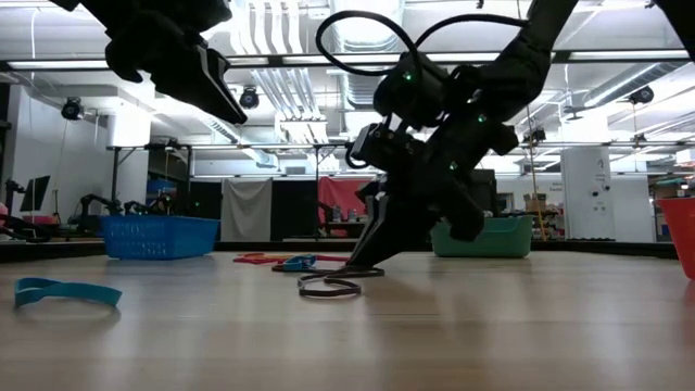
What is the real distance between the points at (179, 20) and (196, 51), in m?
0.045
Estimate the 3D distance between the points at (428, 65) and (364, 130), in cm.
10.9
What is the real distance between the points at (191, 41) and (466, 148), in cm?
31.3
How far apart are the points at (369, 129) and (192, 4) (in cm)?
21.3
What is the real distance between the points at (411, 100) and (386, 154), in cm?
7.5
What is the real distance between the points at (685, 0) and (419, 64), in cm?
29.5
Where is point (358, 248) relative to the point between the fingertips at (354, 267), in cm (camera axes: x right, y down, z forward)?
0.4, -1.9, 0.4
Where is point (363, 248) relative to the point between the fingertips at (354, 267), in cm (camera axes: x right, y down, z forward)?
0.8, -2.0, -0.5
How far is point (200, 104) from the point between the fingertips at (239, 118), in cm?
4.3
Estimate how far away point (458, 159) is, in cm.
34.8
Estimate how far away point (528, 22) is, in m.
0.381
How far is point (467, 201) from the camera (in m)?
0.276
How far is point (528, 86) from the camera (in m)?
0.346
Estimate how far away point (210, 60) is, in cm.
44.8
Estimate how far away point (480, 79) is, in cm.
34.6
